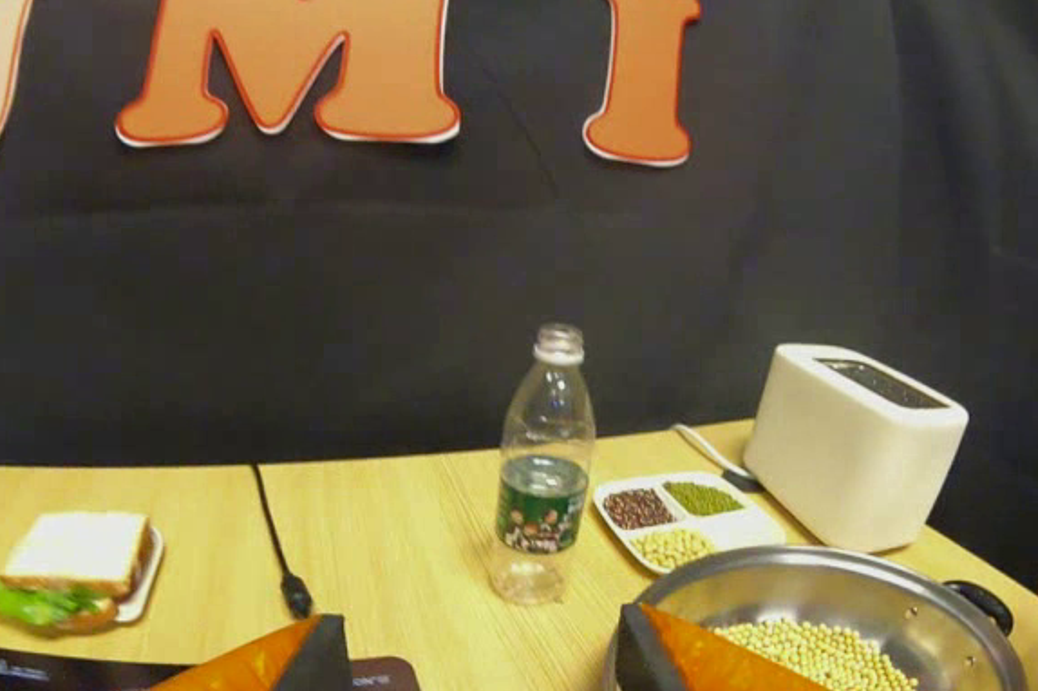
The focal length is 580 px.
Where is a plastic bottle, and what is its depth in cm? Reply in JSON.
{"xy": [552, 418], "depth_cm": 34.8}
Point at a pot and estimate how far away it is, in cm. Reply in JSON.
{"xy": [850, 577], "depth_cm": 33.1}
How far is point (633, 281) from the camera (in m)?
0.718
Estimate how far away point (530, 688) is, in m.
0.312
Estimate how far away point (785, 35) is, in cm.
64.6
